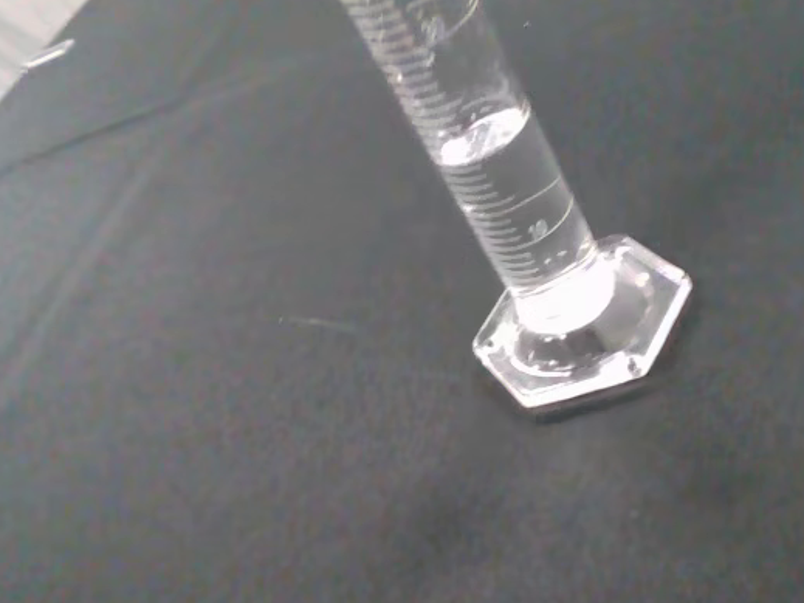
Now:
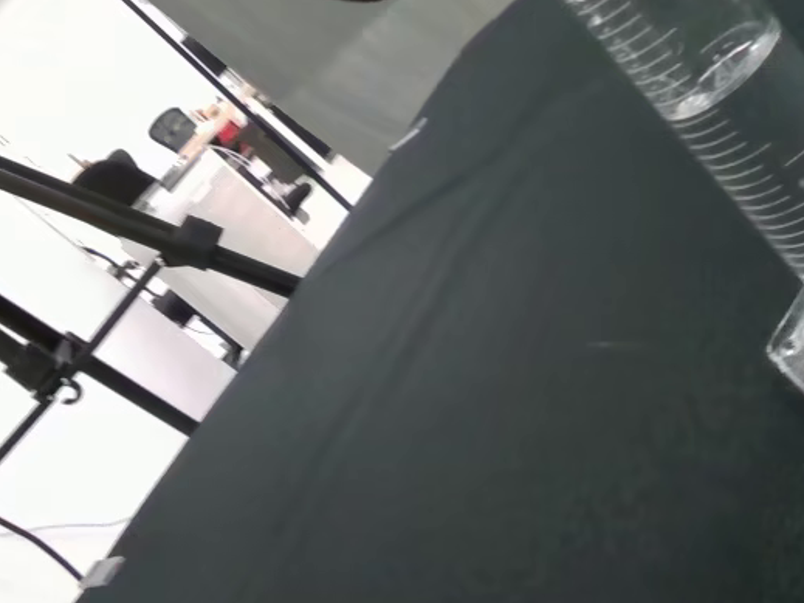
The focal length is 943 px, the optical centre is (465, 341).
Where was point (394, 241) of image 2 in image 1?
[44, 176]
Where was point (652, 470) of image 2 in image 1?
[370, 440]
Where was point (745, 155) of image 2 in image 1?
[494, 202]
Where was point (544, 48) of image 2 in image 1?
[217, 1]
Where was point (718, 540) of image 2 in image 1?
[432, 500]
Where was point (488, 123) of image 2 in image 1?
[155, 67]
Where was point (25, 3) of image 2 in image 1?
out of view
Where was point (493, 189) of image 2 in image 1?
[170, 143]
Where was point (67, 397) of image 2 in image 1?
out of view
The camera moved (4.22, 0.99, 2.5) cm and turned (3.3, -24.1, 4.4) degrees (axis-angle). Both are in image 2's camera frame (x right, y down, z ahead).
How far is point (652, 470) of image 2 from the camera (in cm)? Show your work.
Match in image 1: (370, 440)
Lens distortion: small
Corrected for the turn = (370, 440) rotated by (-3.3, 24.1, -4.4) degrees = (789, 494)
Shift in x = 789 − 652 = 137 px
Pixels from centre = 789 − 465 = 324 px
Depth = (focal length × move right − pixels from centre × move ahead) / shift = (943 × 4.22 − 324 × 2.5) / 137 = (3979.46 − 810) / 137 = 3169.46 / 137 = 23.1 cm
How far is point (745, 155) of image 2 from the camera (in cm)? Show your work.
Match in image 1: (494, 202)
Lens distortion: small
Corrected for the turn = (494, 202) rotated by (-3.3, 24.1, -4.4) degrees = (909, 227)
Shift in x = 909 − 745 = 164 px
Pixels from centre = 909 − 465 = 444 px
Depth = (focal length × move right − pixels from centre × move ahead) / shift = (943 × 4.22 − 444 × 2.5) / 164 = (3979.46 − 1110) / 164 = 2869.46 / 164 = 17.5 cm
